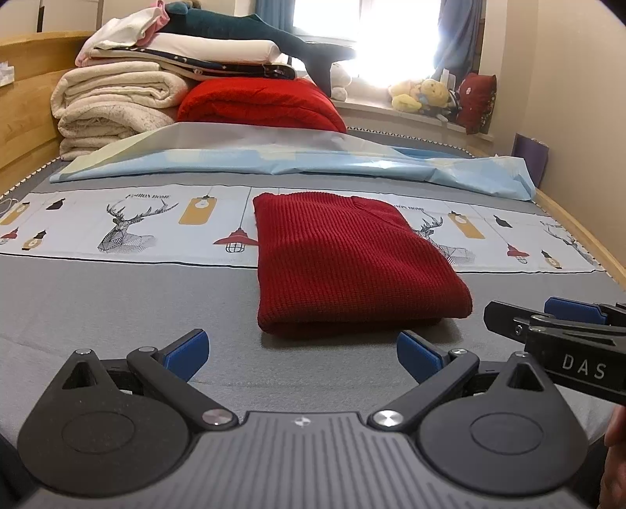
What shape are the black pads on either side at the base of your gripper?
They are round, like flat discs.
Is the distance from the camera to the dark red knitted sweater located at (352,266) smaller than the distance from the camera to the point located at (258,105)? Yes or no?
yes
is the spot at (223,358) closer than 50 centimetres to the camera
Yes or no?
yes
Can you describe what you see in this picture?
A folded dark red knit garment lies on a bed with grey bedding and a printed deer-pattern strip, with blankets piled behind it near a bright window and my gripper in the foreground.
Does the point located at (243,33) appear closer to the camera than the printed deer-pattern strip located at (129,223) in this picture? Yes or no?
no
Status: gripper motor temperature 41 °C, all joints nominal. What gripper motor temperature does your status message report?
It reports a gripper motor temperature of 41 °C.
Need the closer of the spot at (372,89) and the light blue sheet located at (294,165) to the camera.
In this photo, of the spot at (372,89) and the light blue sheet located at (294,165), the one closer to the camera is the light blue sheet located at (294,165).
